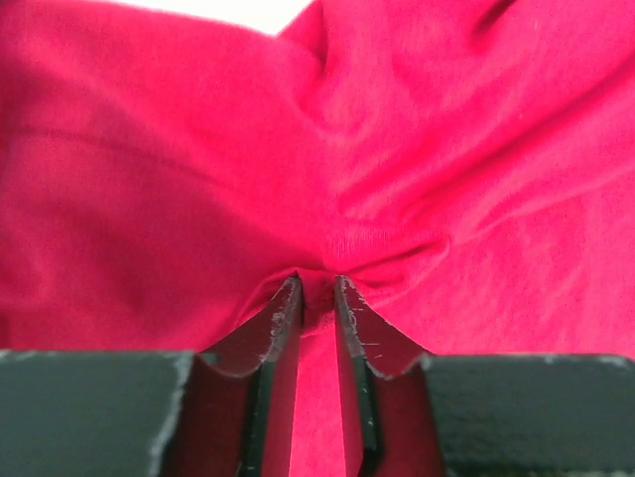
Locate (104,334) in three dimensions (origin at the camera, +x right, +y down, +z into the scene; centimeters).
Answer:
(-7.8, 3.4, 13.9)

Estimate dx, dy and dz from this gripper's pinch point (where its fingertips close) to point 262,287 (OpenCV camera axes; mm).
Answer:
(-21, 1, 5)

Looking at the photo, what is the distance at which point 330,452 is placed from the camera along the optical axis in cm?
17.3

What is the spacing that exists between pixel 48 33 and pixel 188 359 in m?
0.129

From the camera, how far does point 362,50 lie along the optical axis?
0.456 feet

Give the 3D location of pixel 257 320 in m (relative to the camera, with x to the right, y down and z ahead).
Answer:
(-0.016, 0.020, 0.099)

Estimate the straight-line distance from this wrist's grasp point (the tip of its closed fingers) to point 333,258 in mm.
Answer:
14

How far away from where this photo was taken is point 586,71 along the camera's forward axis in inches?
6.40

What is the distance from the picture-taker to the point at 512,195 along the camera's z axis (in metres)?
0.164

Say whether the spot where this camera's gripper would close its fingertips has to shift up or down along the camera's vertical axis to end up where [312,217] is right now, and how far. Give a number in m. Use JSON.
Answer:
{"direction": "up", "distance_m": 0.027}

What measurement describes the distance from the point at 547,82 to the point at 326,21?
0.096 metres

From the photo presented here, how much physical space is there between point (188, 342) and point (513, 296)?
0.473ft

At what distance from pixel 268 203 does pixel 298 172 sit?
0.016 m

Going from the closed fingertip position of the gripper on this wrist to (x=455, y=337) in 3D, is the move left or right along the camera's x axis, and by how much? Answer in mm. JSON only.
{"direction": "right", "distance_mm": 64}

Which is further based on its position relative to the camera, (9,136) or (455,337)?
(455,337)

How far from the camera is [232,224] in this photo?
14.3cm

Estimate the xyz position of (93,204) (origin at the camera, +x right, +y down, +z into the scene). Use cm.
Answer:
(-7.6, -1.2, 12.8)

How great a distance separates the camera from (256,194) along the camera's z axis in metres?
0.144

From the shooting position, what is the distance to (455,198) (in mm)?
157

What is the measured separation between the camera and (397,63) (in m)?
0.147

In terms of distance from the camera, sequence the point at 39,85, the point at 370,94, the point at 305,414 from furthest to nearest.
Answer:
1. the point at 305,414
2. the point at 370,94
3. the point at 39,85

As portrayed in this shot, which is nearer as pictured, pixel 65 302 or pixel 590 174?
pixel 65 302

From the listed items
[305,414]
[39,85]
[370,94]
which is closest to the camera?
[39,85]

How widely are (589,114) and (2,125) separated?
0.218m

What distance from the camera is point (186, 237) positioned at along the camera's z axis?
0.466ft

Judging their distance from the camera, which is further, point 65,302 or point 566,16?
point 566,16

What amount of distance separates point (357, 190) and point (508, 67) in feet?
0.255
